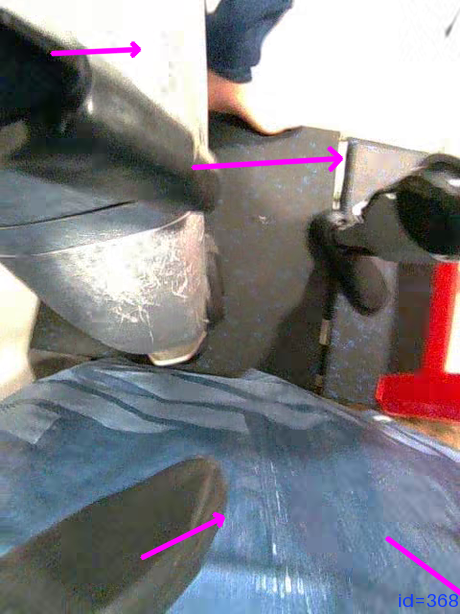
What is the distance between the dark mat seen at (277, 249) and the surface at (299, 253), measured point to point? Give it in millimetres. Looks like 38 millimetres.
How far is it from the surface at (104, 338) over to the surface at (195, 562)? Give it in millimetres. Roughly 133 millimetres in a straight line.
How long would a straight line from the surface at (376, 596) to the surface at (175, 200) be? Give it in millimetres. Close to 164 millimetres.
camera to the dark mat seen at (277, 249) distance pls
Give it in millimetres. I'd estimate 649 millimetres.
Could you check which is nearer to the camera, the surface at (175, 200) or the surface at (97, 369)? The surface at (175, 200) is the nearer one.
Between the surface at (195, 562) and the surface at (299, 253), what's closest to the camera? It looks like the surface at (195, 562) is nearer.
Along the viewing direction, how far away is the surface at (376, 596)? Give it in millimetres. That's 149 millimetres.
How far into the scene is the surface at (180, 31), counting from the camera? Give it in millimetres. Estimated at 100 millimetres.
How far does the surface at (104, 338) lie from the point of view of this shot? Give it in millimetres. Roughly 190 millimetres from the viewpoint.
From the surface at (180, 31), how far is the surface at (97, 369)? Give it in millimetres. Just about 343 millimetres.
